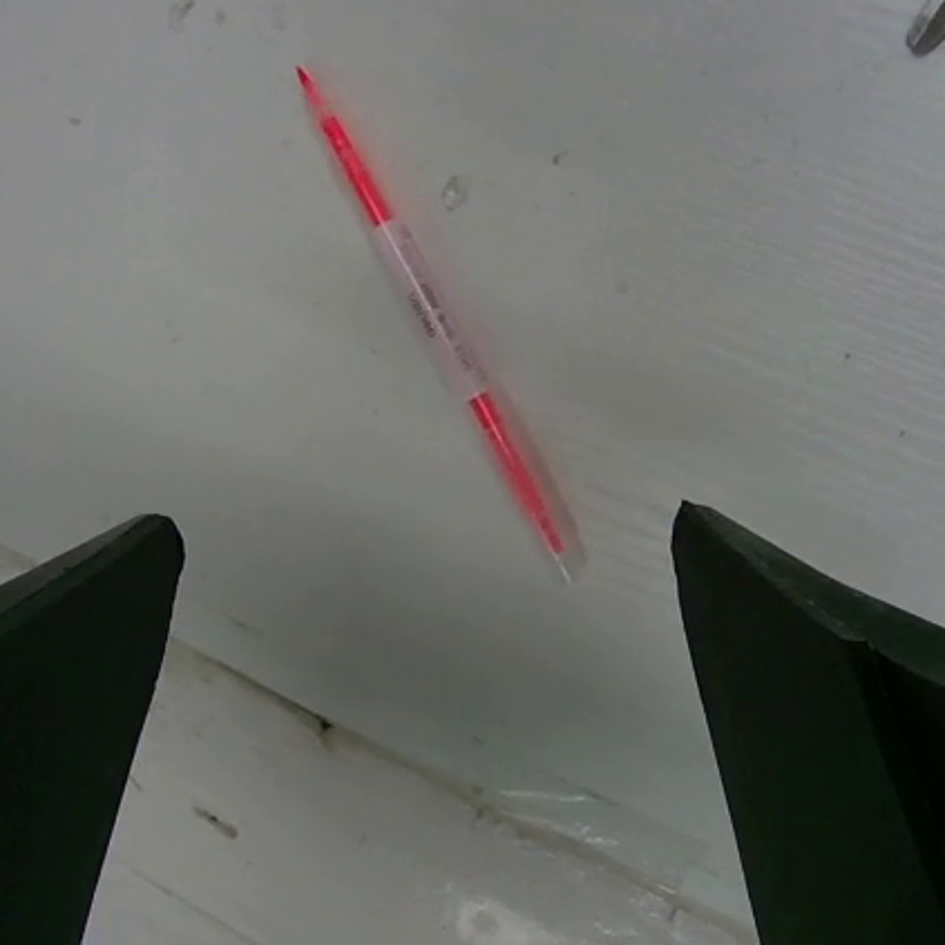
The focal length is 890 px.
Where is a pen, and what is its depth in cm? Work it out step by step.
Pixel: (403, 262)
Edge pixels: (300, 82), (577, 567)
Apparent size = √((577 - 300)² + (567 - 82)²) = 559 px
Physical size ≈ 14.3 cm
Distance from the camera = focal length · physical size / apparent size = 890 · 14.3 / 559 = 22.8 cm
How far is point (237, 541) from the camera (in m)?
0.263
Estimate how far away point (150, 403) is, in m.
0.263
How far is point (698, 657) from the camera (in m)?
0.136
